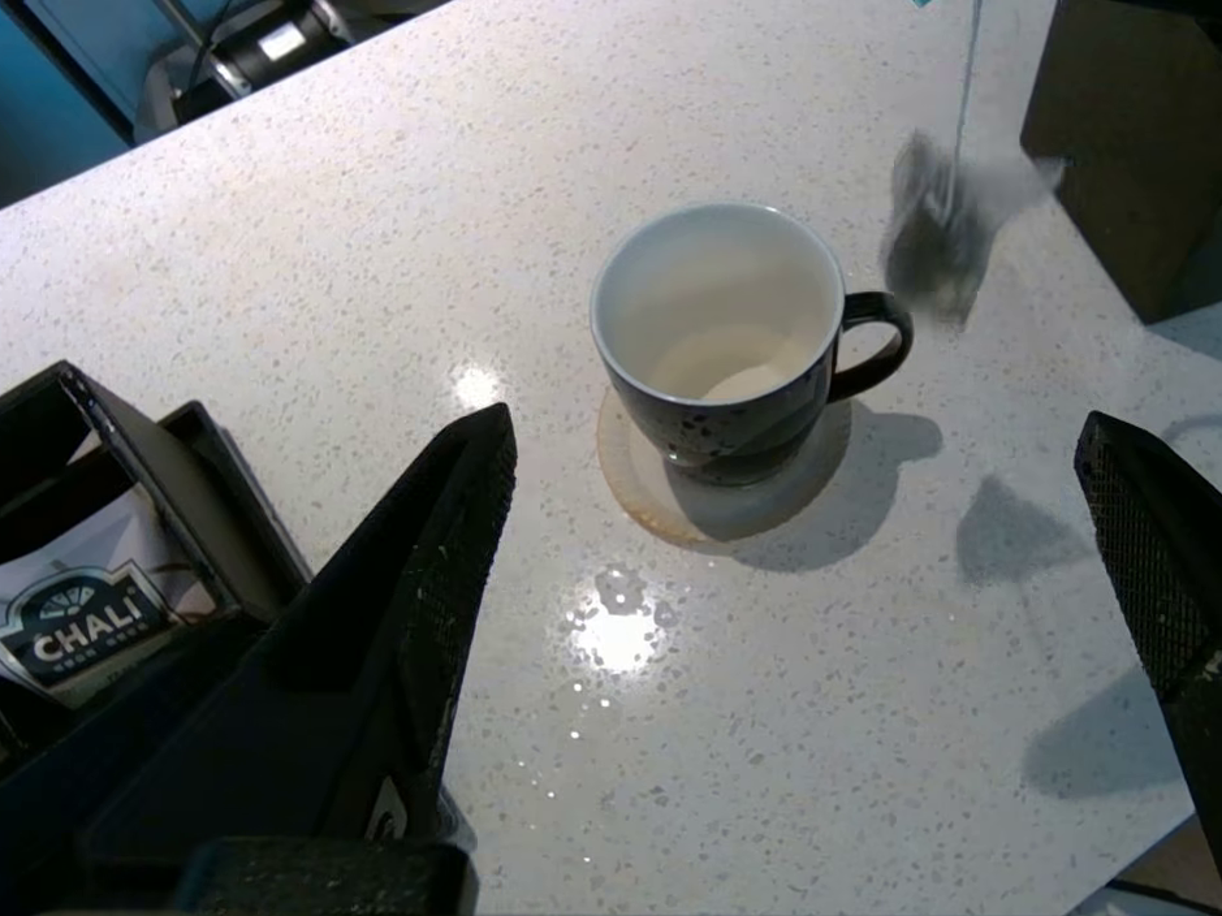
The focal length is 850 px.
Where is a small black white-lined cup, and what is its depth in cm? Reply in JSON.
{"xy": [724, 310], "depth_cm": 33.5}
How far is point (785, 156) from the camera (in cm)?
46.0
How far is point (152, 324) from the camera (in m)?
0.443
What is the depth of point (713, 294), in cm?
33.3
